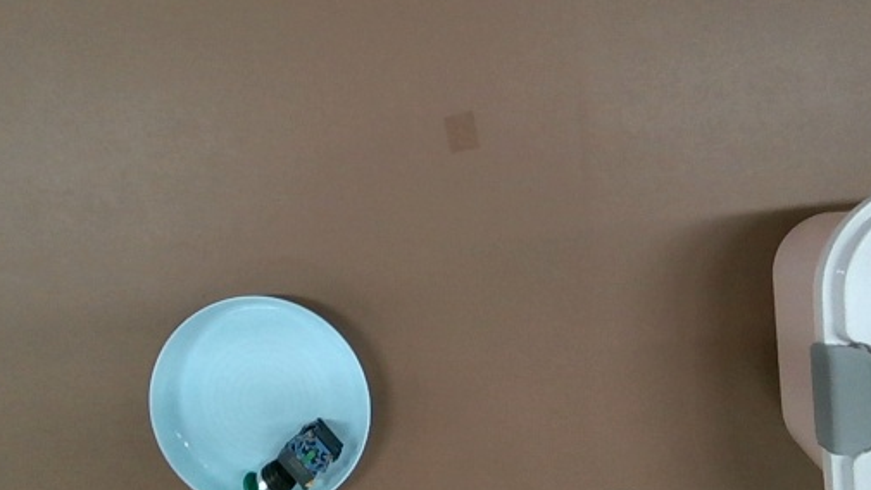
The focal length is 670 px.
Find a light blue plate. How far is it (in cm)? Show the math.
Position in the image: (252, 368)
Opposite edges: (150, 406), (369, 406)
Span in the image = 369 - 150 = 219 px
Physical span ~ 18.4 cm
Depth = focal length * physical span / span in the image = 670 * 18.4 / 219 = 56.3 cm
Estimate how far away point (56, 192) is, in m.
0.56
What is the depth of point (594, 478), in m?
0.55
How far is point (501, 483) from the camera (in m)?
0.56
